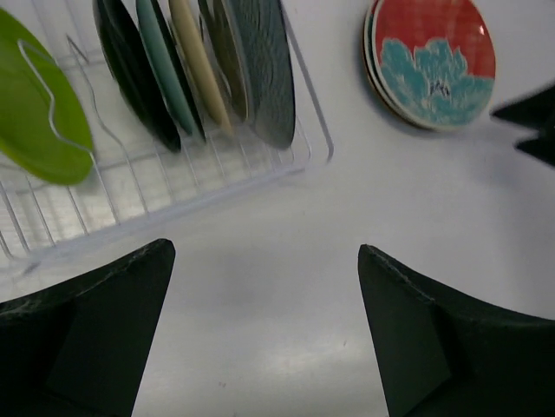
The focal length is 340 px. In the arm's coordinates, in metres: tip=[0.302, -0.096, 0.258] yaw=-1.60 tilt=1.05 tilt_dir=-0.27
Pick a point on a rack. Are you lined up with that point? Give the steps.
Rack: pixel (140, 184)
Going straight down, the gripper lands at: (185, 251)
Error right in the image ≈ -0.051 m
Error up in the image ≈ 0.071 m
Image right, in the arm's axes = (cos(yaw), sin(yaw)) = (cos(-1.60), sin(-1.60)) = (-0.029, -1.000)
Image up, in the arm's axes = (-sin(yaw), cos(yaw)) = (1.000, -0.029)
Move = error right · image right + error up · image up = -0.051 · (-0.029, -1.000) + 0.071 · (1.000, -0.029) = (0.072, 0.049) m
Target = tip + move = (0.302, -0.096) + (0.072, 0.049) = (0.374, -0.047) m
Length of the move = √(0.072² + 0.049²) = 0.087 m
Lined up (within 0.02 m)? 0.087 ≥ 0.02, so no
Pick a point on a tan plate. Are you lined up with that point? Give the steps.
Tan plate: pixel (189, 39)
Going straight down, the gripper lands at: (185, 251)
Error right in the image ≈ -0.023 m
Error up in the image ≈ 0.160 m
Image right, in the arm's axes = (cos(yaw), sin(yaw)) = (cos(-1.60), sin(-1.60)) = (-0.029, -1.000)
Image up, in the arm's axes = (-sin(yaw), cos(yaw)) = (1.000, -0.029)
Move = error right · image right + error up · image up = -0.023 · (-0.029, -1.000) + 0.160 · (1.000, -0.029) = (0.161, 0.018) m
Target = tip + move = (0.302, -0.096) + (0.161, 0.018) = (0.463, -0.078) m
Length of the move = √(0.161² + 0.018²) = 0.162 m
Lined up (within 0.02 m)? 0.162 ≥ 0.02, so no
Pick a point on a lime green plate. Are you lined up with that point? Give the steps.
Lime green plate: pixel (29, 142)
Going straight down, the gripper lands at: (185, 251)
Error right in the image ≈ -0.132 m
Error up in the image ≈ 0.081 m
Image right, in the arm's axes = (cos(yaw), sin(yaw)) = (cos(-1.60), sin(-1.60)) = (-0.029, -1.000)
Image up, in the arm's axes = (-sin(yaw), cos(yaw)) = (1.000, -0.029)
Move = error right · image right + error up · image up = -0.132 · (-0.029, -1.000) + 0.081 · (1.000, -0.029) = (0.085, 0.130) m
Target = tip + move = (0.302, -0.096) + (0.085, 0.130) = (0.387, 0.034) m
Length of the move = √(0.085² + 0.130²) = 0.155 m
Lined up (within 0.02 m)? 0.155 ≥ 0.02, so no
